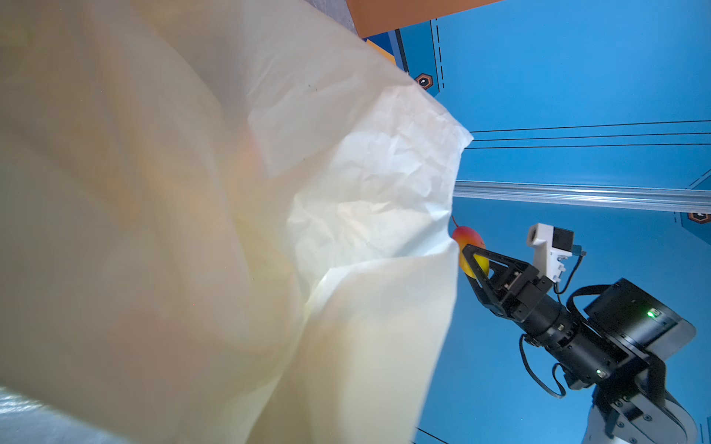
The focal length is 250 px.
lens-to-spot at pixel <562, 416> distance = 0.629 m
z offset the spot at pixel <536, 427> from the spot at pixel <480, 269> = 0.290 m
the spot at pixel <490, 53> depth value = 0.519 m
